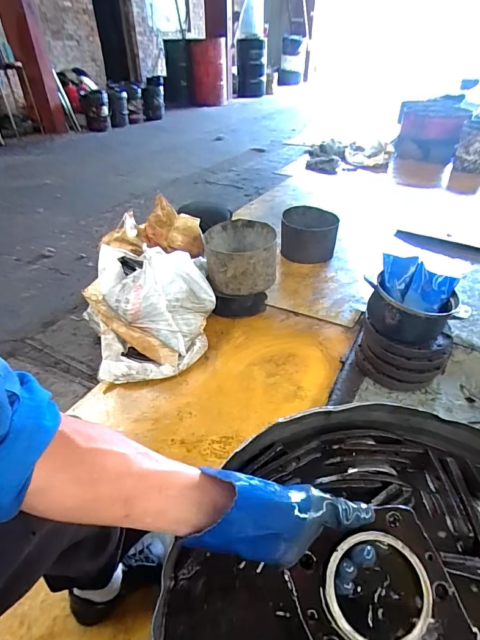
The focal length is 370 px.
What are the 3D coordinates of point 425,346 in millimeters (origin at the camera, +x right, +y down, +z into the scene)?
(539, 78, 1075)

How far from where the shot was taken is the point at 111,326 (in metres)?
1.26

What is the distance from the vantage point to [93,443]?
1.176 feet

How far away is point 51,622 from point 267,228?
134.7 cm

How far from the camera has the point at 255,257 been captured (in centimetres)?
135.6

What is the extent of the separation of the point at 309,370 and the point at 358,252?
3.202 ft

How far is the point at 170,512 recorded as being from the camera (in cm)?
35.9

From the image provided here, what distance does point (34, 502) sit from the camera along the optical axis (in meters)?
0.33

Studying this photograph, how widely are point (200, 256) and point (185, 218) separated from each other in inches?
6.08

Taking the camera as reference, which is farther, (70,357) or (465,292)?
(465,292)

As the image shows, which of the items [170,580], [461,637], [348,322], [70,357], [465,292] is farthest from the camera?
[465,292]

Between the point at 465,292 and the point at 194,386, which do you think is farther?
the point at 465,292

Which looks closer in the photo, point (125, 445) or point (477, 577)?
point (125, 445)

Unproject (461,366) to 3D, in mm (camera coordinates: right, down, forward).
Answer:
(729, 154, 1209)

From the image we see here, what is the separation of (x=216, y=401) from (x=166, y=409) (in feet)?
0.51

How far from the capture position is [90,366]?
1263mm

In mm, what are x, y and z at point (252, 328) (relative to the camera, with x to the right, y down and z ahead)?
(49, 38, 1463)

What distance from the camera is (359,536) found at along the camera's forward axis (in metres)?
0.38

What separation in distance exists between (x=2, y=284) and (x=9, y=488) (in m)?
1.59

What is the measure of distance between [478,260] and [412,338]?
3.488 ft

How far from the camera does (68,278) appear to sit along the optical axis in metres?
1.69

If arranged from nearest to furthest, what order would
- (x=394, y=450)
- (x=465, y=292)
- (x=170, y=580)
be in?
(x=170, y=580) < (x=394, y=450) < (x=465, y=292)

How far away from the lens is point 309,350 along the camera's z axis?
1.33m
